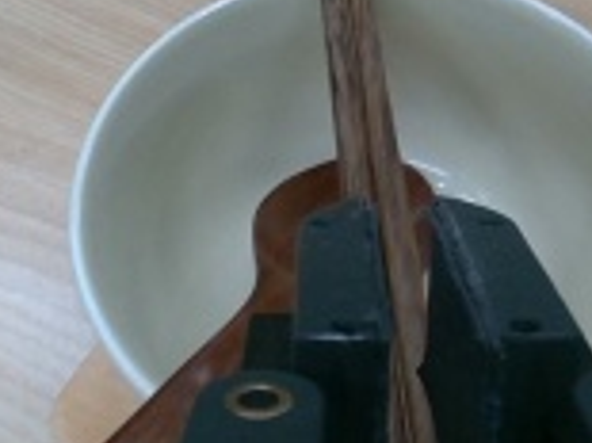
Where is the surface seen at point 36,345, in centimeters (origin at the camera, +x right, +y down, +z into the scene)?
(-6.8, 3.3, 22.3)

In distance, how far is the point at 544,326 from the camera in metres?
0.076

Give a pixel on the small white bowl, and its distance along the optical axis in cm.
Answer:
(525, 135), 19.8 cm

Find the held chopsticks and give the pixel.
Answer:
(364,82)

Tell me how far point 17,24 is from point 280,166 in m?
0.128

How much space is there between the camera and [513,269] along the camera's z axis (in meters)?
0.086

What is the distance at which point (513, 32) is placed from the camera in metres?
0.187

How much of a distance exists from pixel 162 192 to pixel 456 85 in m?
0.076

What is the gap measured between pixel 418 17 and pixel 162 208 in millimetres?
75

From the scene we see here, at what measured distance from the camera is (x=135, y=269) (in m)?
0.174

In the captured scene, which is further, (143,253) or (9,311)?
(9,311)

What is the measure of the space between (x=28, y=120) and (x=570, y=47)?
0.549ft

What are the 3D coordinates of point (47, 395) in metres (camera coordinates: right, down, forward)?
(-0.063, 0.044, 0.215)

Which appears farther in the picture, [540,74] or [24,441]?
[24,441]

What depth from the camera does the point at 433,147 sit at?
8.50 inches

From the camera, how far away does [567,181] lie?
191 millimetres

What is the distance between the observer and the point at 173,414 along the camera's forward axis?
0.114 meters

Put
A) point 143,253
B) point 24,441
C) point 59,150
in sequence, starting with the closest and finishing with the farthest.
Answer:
point 143,253 < point 24,441 < point 59,150

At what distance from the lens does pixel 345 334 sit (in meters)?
0.077
